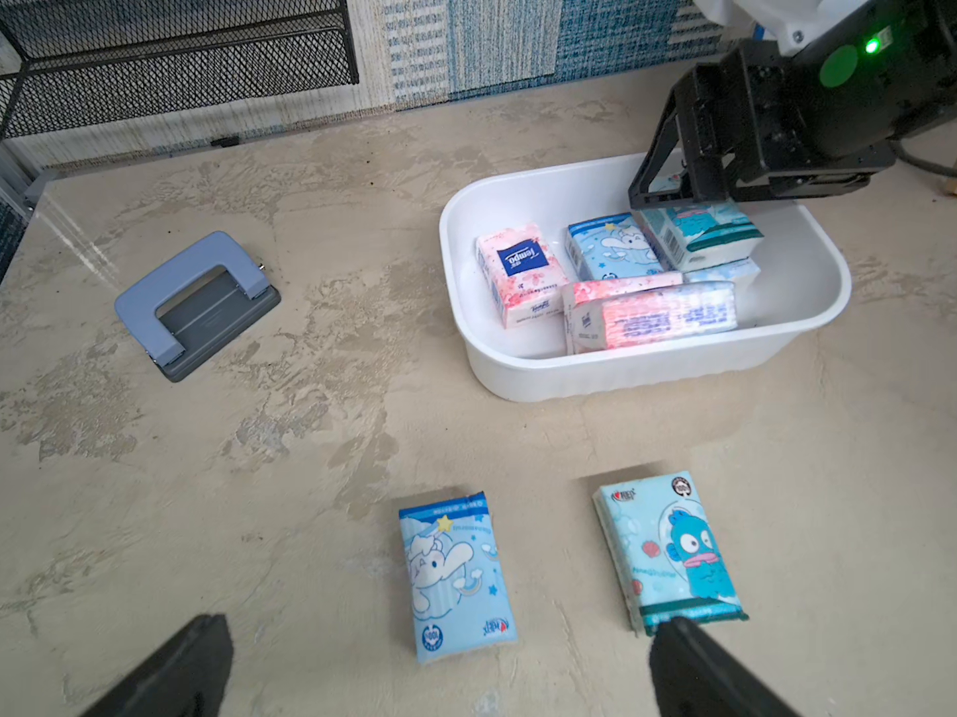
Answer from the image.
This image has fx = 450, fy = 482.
gripper close to the tissue pack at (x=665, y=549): should it move right or left to back off? Return JSON.
Answer:
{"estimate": "left"}
Horizontal direction for moving the grey-blue plastic hole punch to the white storage box at (x=797, y=295)? (left/right)
Return JSON.
Answer:
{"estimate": "right"}
Compared with the tissue pack, is the grey-blue plastic hole punch farther from the camera or closer to it? Return JSON.
Answer:
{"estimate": "farther"}
The white storage box at (x=797, y=295) remains still. In the picture, must the tissue pack travel down or up to get to it? Return JSON.
Answer:
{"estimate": "up"}
